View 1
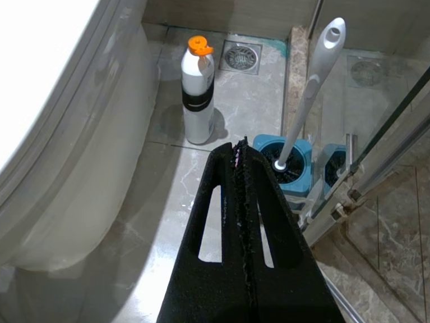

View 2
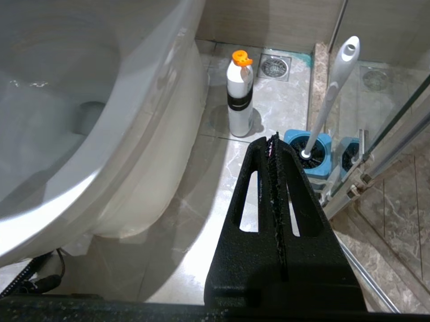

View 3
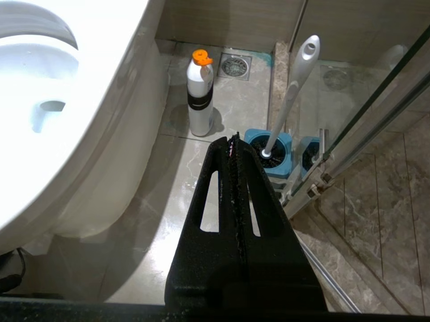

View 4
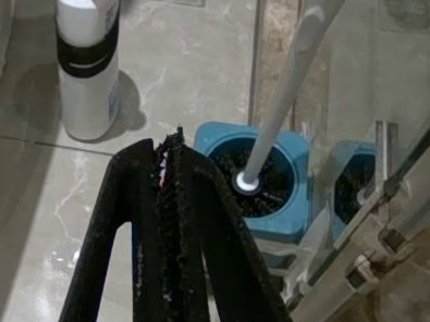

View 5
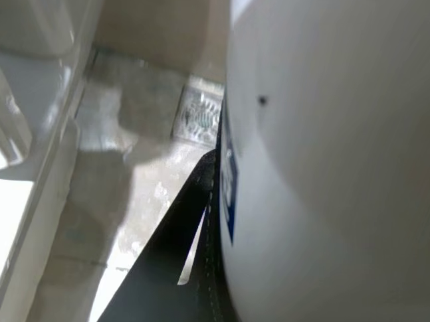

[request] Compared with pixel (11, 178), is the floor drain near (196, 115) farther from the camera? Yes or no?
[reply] Yes
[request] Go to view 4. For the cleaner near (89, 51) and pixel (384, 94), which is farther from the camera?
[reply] The cleaner near (89, 51)
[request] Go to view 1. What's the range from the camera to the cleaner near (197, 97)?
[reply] 65.3 centimetres
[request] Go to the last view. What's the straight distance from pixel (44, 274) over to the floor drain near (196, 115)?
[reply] 36.5 centimetres
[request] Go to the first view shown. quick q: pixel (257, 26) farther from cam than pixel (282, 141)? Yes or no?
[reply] Yes
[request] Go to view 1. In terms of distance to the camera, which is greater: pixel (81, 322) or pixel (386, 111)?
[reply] Pixel (81, 322)
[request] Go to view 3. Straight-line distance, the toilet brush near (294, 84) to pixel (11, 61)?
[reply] 49.6 centimetres
